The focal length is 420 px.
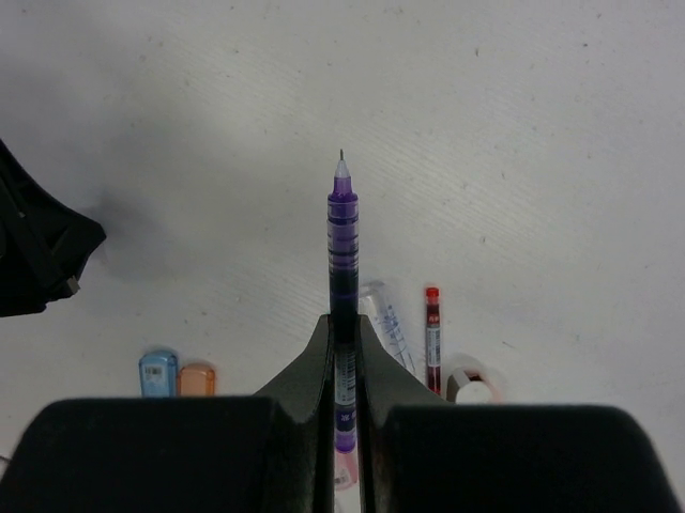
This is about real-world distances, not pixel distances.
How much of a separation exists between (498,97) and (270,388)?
27.5 centimetres

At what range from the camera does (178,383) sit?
12.52 inches

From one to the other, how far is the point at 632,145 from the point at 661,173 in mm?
30

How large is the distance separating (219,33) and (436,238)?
0.21 metres

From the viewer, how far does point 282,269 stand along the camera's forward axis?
0.31m

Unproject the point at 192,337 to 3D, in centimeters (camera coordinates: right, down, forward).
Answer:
(-12.1, 5.6, 31.9)

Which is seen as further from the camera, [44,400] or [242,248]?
[44,400]

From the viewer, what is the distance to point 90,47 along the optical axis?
0.29m

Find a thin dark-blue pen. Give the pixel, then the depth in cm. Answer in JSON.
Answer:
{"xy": [343, 235], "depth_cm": 12.3}

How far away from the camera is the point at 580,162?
0.30 m

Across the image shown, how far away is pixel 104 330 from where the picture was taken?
31.9 centimetres

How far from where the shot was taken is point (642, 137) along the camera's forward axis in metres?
0.29

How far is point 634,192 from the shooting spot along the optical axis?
0.981 feet

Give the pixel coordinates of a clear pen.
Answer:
(387, 315)

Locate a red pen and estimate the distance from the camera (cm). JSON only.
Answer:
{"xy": [432, 337], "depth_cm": 31.4}

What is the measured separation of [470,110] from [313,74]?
0.11 meters

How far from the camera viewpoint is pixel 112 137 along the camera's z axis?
0.30 metres

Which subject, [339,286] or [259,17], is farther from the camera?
[259,17]

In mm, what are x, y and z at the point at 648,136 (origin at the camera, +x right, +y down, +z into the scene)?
(209, -89, 293)

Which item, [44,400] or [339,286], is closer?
[339,286]
